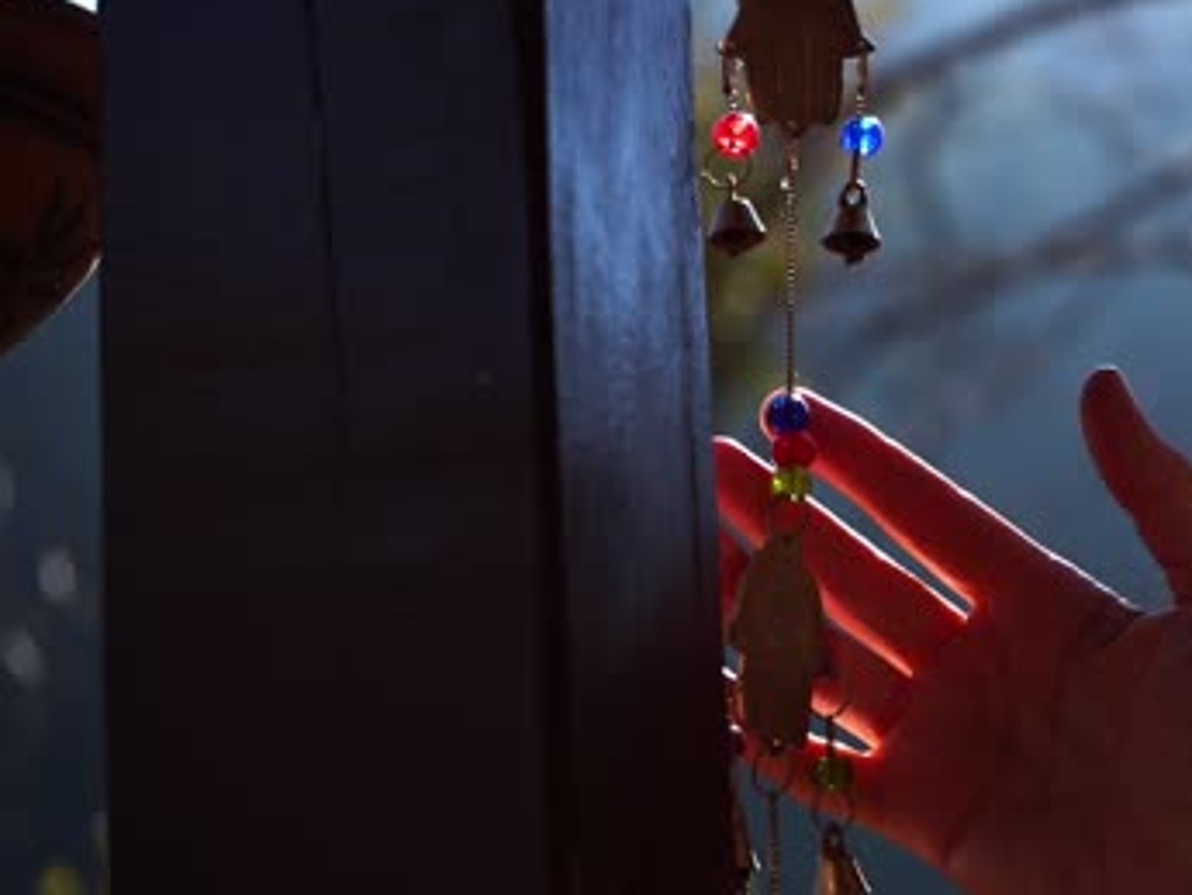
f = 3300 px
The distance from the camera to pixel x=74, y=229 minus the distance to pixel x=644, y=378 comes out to 14.6 centimetres.
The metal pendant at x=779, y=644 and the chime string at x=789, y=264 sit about 9.7 centimetres from each other.
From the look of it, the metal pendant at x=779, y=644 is 80.6 centimetres from the camera.
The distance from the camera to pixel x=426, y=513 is 69.4 centimetres.
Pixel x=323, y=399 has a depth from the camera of 70.3 centimetres.
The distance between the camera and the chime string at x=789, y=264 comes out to 82.8 centimetres.
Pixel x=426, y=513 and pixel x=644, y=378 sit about 5.8 centimetres from each other.
